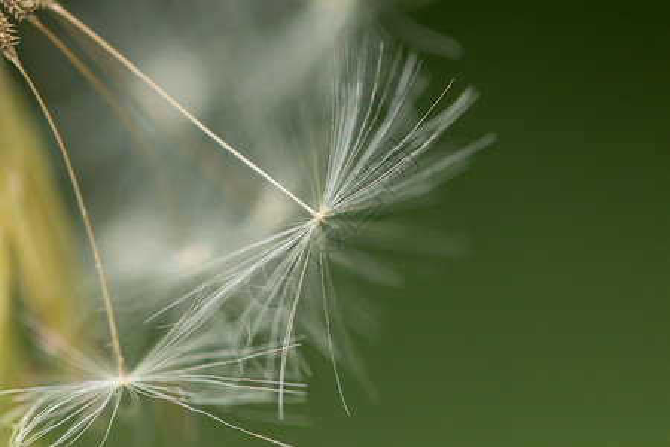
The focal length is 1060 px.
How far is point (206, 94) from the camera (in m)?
0.040
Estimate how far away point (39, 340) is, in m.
0.040
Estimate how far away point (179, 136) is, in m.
0.040
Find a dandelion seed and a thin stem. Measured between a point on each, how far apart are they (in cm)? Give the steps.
Dandelion seed: at (344, 197), depth ≈ 3.2 cm
Thin stem: at (82, 212), depth ≈ 3.4 cm
Offset across the image ≈ 0.8 cm
Depth offset = 3.4 − 3.2 = 0.2 cm
Straight-line distance = √(offset across the image² + depth offset²) = √(0.8² + 0.2²) = 0.8 cm
